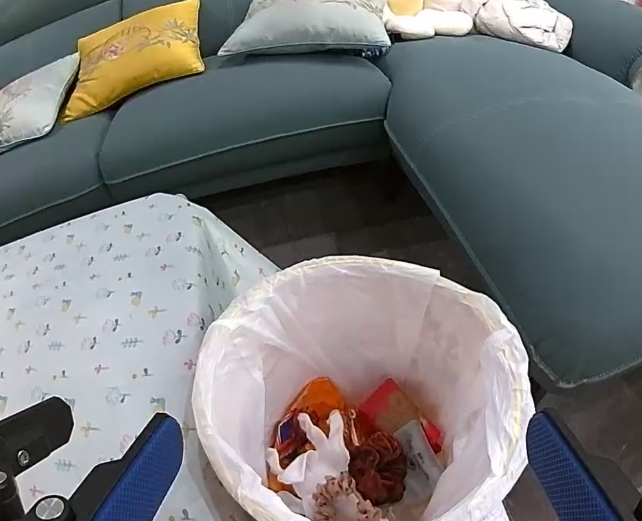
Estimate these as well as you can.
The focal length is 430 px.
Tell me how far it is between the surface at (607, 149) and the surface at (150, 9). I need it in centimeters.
129.4 cm.

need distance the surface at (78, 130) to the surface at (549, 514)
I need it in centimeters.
132.6 cm.

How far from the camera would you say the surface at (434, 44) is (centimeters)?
107.9 cm.

